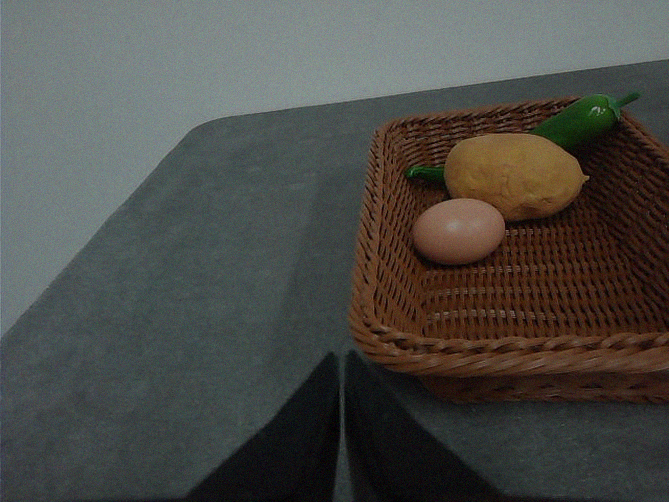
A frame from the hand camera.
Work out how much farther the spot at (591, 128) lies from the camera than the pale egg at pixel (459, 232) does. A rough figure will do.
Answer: approximately 54 millimetres
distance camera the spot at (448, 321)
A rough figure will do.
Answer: approximately 280 millimetres
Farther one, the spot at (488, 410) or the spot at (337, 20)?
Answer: the spot at (337, 20)
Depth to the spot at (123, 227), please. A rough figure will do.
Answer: approximately 462 millimetres
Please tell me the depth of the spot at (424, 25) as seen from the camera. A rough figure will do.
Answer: approximately 641 millimetres
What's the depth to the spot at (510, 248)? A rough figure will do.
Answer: approximately 328 millimetres
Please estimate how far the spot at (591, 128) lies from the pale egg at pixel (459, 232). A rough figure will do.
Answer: approximately 145 millimetres
